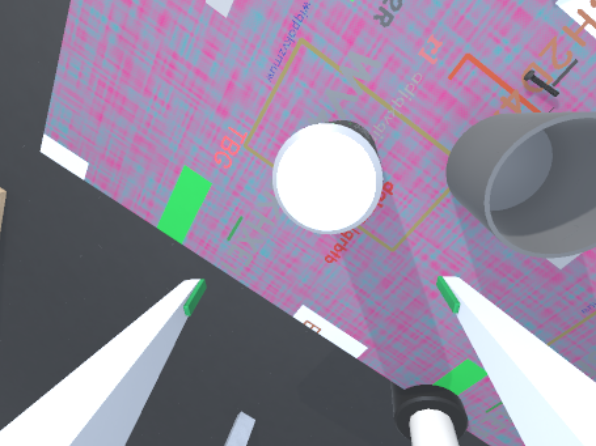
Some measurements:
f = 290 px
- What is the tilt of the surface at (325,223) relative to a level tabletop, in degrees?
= 1
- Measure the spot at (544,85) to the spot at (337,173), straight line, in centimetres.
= 20
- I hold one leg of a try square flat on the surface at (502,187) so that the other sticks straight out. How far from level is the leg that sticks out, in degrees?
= 90
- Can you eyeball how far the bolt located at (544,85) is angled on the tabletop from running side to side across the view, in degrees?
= 29
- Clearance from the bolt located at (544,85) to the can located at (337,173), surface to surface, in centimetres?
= 12
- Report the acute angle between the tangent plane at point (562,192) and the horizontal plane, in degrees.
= 90
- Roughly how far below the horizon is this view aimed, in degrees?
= 66
